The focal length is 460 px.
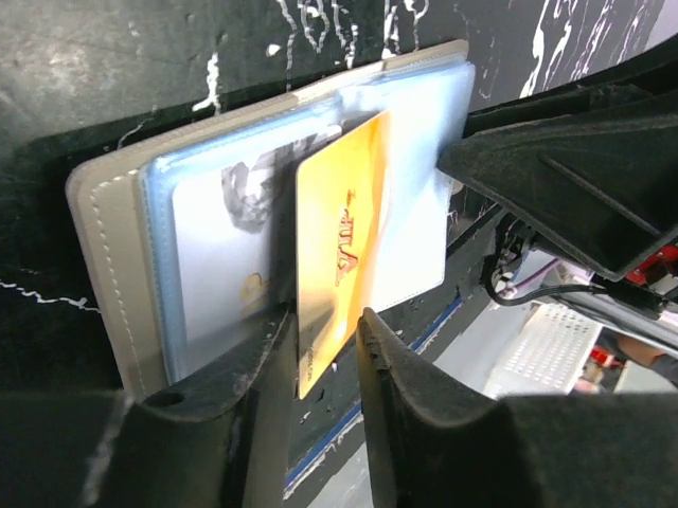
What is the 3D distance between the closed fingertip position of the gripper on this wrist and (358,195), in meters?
0.040

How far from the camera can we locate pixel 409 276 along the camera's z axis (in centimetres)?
19.6

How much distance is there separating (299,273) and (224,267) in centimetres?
2.4

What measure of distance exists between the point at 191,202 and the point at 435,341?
0.286 meters

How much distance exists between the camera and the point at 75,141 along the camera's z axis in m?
0.082

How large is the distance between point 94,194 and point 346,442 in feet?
0.812

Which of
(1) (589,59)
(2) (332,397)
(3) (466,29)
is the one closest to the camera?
(3) (466,29)

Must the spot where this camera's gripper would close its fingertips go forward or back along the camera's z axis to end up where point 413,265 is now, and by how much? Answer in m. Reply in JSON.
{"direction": "forward", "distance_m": 0.046}

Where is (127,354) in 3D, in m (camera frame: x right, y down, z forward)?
(-0.051, 0.024, 0.110)

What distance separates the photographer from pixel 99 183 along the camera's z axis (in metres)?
0.086

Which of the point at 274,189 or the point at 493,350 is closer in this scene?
the point at 274,189

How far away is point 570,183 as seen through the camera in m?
0.167

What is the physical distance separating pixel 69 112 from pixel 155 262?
37mm

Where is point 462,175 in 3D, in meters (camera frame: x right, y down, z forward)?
(0.048, -0.031, 0.180)

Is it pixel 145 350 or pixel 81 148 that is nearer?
pixel 81 148

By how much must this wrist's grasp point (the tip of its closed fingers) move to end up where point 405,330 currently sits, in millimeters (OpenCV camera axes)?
(47, 29, 140)

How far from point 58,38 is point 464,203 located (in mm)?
229

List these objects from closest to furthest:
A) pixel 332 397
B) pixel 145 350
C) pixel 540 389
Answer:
1. pixel 145 350
2. pixel 332 397
3. pixel 540 389

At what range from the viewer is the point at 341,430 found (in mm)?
271

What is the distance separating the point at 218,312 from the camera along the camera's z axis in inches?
4.96

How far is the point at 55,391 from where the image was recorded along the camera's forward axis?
0.333 ft

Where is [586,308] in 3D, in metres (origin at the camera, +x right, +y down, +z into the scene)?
(0.377, 0.083, 0.701)

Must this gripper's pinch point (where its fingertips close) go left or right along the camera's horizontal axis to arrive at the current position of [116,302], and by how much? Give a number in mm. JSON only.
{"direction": "left", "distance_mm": 45}

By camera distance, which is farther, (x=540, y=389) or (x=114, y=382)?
(x=540, y=389)

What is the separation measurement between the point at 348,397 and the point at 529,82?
0.210m

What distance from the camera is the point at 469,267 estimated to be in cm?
35.3

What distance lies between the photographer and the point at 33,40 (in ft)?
0.231
